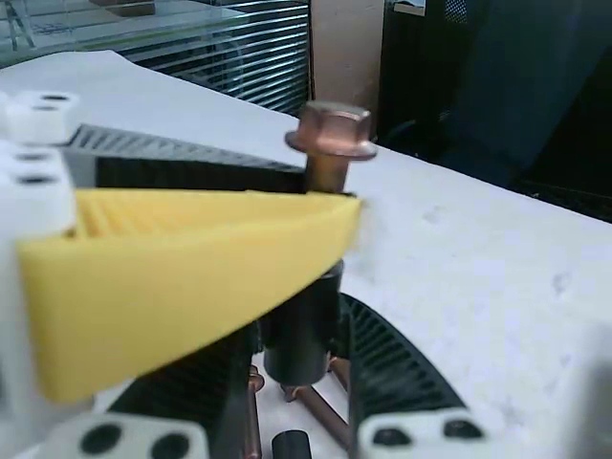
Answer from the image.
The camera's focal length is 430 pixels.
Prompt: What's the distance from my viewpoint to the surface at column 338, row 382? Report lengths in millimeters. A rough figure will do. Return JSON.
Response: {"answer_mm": 223}

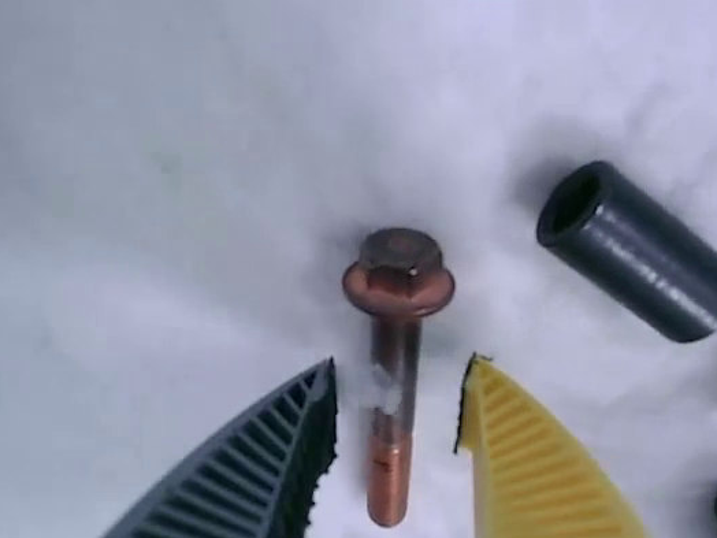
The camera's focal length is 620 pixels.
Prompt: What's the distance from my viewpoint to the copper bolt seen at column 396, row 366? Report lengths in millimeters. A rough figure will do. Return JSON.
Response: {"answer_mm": 119}

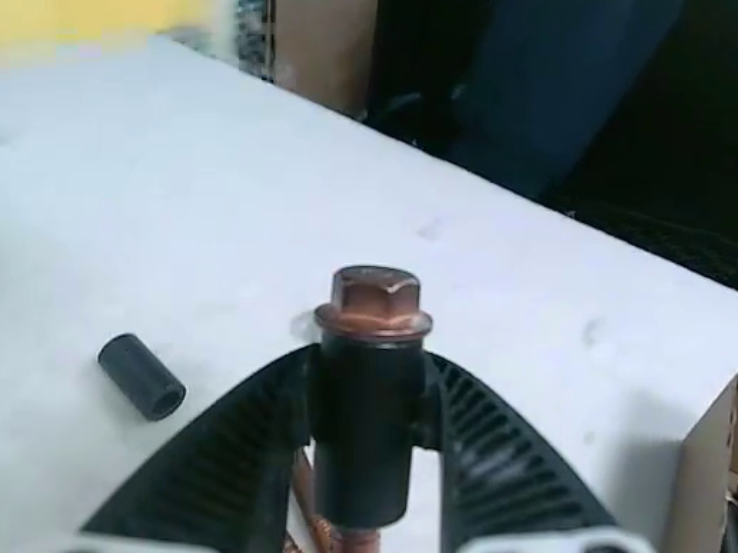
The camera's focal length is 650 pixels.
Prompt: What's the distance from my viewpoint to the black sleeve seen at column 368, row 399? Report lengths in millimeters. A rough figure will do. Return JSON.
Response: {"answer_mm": 111}

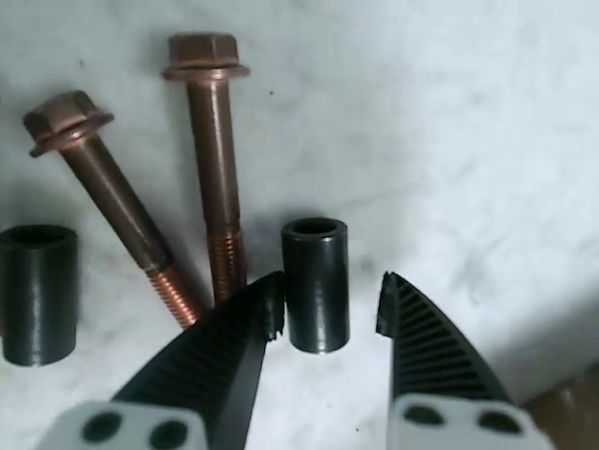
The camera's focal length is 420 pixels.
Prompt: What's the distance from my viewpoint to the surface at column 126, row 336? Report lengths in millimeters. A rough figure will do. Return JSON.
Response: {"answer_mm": 123}

